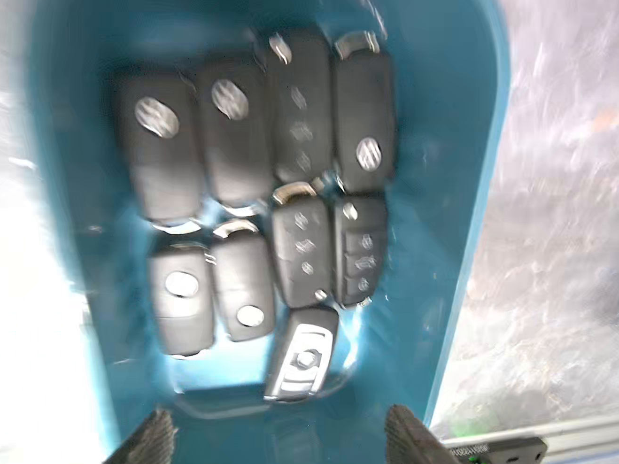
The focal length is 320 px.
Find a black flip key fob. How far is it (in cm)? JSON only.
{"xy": [299, 76], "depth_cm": 14.5}
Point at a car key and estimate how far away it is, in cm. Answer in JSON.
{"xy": [302, 354], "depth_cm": 20.1}
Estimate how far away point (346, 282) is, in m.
0.187
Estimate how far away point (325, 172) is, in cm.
16.6
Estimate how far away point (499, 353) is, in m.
0.276
